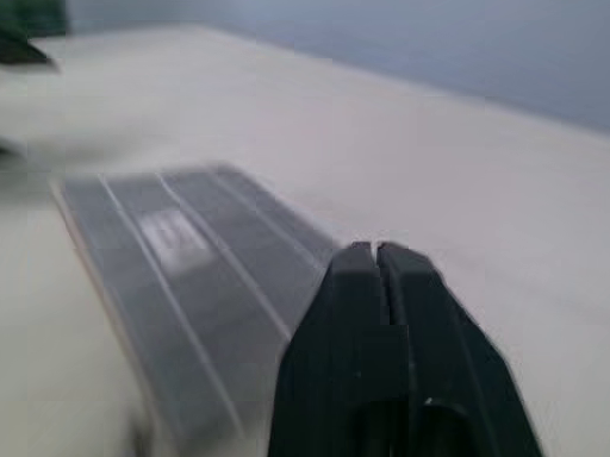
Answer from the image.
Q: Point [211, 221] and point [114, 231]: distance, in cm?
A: Around 5.4 centimetres, point to point.
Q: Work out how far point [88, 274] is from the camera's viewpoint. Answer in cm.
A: Roughly 24.7 centimetres from the viewpoint.
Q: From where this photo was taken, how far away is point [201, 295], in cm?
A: It's about 22.9 centimetres away.
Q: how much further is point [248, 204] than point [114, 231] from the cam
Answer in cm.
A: Estimated 4.4 centimetres.
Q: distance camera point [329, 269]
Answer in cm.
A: I'd say 8.2 centimetres.
